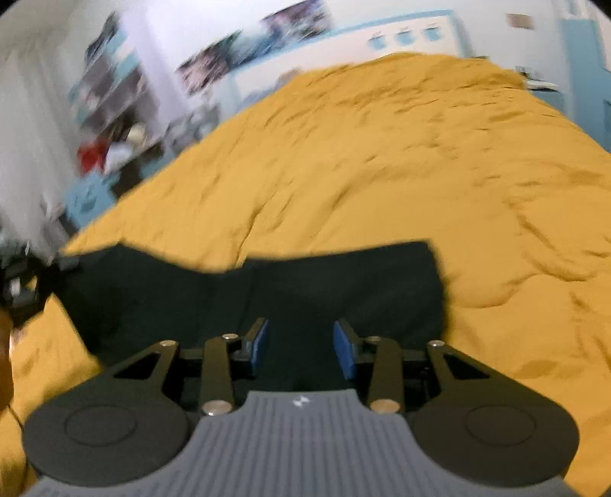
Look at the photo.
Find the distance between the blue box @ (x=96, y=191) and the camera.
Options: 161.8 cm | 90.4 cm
161.8 cm
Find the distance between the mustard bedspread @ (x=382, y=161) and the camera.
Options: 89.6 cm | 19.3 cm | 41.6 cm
41.6 cm
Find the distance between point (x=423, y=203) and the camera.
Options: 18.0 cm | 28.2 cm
28.2 cm
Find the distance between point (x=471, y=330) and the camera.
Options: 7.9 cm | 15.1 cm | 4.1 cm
15.1 cm
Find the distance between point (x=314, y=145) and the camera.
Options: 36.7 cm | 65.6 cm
65.6 cm
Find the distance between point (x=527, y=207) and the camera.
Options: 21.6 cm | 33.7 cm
21.6 cm
